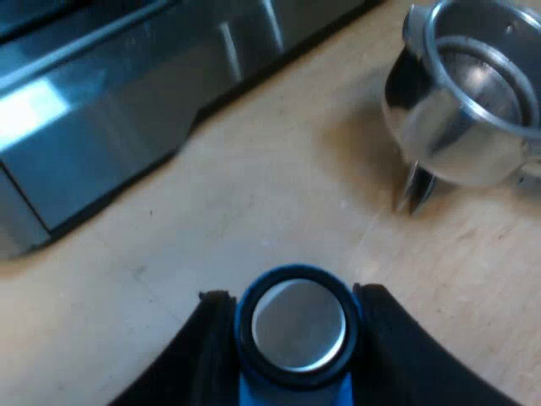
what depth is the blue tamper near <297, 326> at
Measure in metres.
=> approx. 0.097 m
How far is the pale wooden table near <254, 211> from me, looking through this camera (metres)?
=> approx. 0.200 m
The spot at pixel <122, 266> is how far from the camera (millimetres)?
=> approx. 182 mm
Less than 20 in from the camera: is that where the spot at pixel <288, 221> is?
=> yep
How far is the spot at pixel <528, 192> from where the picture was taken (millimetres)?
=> approx. 225 mm
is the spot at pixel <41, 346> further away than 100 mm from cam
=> yep
